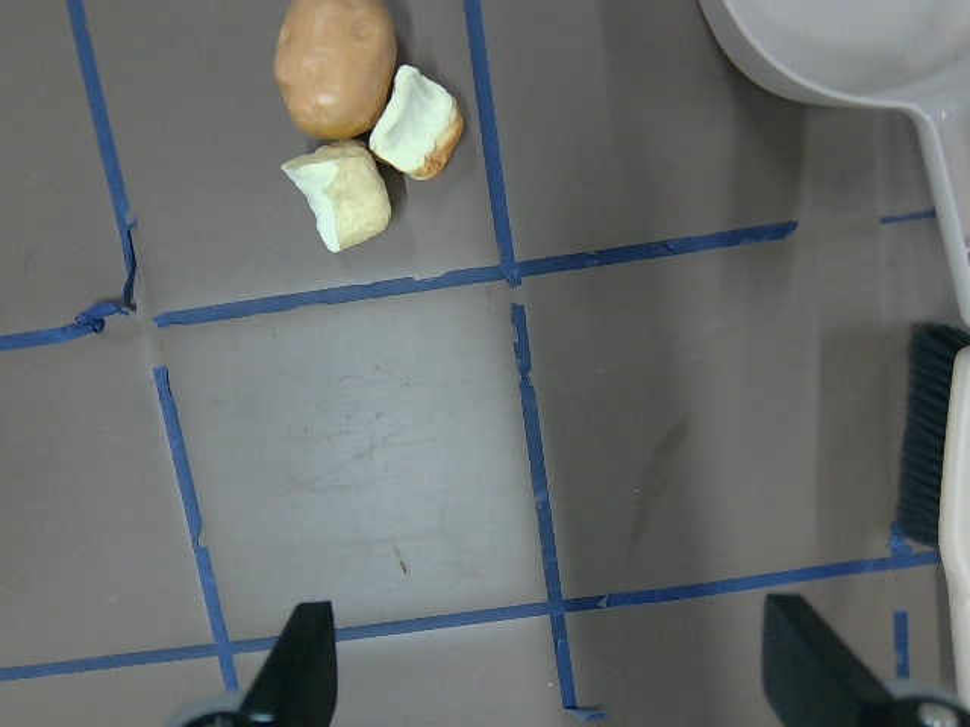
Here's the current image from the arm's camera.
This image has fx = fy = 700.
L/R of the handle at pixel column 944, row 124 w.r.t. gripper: right
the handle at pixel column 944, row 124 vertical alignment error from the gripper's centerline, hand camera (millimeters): up 162
